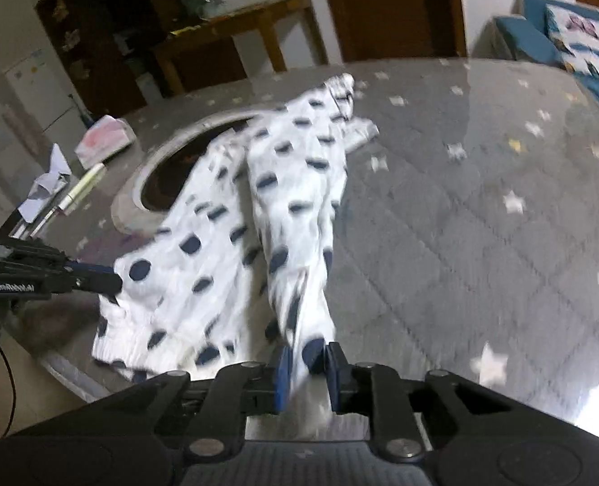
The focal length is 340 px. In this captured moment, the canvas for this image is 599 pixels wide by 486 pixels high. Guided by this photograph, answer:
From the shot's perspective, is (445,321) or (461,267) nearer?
(445,321)

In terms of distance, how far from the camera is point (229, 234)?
0.303 metres

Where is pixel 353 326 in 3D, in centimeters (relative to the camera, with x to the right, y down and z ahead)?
(3.7, 5.7, 22.4)

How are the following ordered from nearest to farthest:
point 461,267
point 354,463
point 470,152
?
point 354,463
point 461,267
point 470,152

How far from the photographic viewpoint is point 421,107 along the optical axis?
41.0 centimetres

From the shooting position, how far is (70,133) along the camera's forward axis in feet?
9.280

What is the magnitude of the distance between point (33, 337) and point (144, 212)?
0.769 ft

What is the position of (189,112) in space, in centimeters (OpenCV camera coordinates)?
(-23.9, -28.7, 67.1)

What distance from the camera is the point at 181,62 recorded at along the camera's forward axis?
2533 mm

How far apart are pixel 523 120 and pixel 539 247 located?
0.219m

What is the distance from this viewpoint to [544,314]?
7.26 inches

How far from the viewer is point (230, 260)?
0.283 metres

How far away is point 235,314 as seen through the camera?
0.245m

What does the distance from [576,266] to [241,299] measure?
0.882ft

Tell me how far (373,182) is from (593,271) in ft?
0.724

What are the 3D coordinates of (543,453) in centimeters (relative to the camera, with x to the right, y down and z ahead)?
(4.6, 3.9, 4.2)

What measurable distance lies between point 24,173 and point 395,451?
394.7 centimetres

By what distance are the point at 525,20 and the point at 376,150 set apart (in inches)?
69.99

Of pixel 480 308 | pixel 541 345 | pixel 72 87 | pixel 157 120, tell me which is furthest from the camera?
pixel 72 87

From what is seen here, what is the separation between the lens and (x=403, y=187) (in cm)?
30.9

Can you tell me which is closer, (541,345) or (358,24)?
(541,345)

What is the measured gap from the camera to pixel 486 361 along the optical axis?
0.175 meters

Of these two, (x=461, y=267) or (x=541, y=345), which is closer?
(x=541, y=345)
